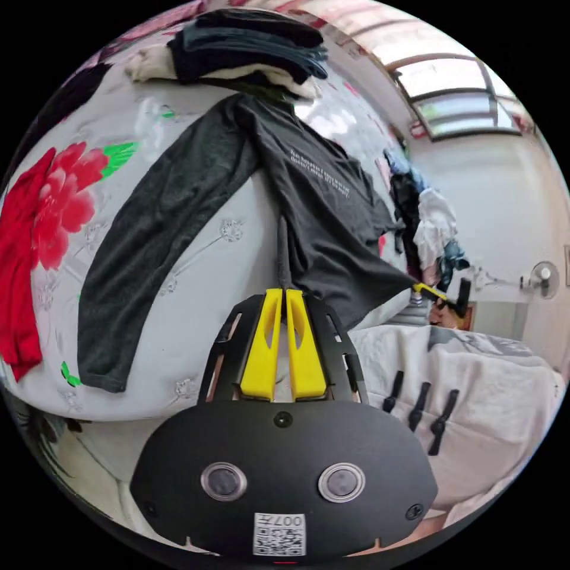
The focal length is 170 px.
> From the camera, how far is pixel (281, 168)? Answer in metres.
0.273m
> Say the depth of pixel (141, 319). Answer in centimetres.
16.7cm
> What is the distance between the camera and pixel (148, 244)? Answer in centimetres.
17.3cm
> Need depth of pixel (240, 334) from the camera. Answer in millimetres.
83mm
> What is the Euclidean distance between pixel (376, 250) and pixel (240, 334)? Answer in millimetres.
573mm
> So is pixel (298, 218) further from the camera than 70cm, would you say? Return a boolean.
false
